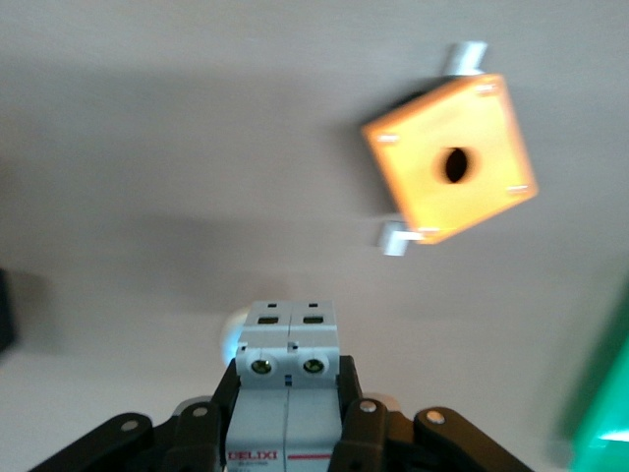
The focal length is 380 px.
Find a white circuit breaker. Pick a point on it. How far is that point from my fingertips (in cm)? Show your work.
Where the fingertips would meet: at (291, 376), depth: about 16.4 cm
White circuit breaker: at (285, 427), depth: about 12.0 cm
Ahead = object depth - fingertip depth = 12.0 - 16.4 = -4.4 cm
Right of the fingertips: about 0.1 cm
Down from the fingertips: about 0.0 cm
Straight-line distance = sqrt(ahead^2 + right^2 + down^2) = sqrt((-4.4)^2 + 0.1^2 + 0.0^2) = 4.4 cm
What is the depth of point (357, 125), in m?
0.266
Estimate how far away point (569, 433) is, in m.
0.392
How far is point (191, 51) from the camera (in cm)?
24.5
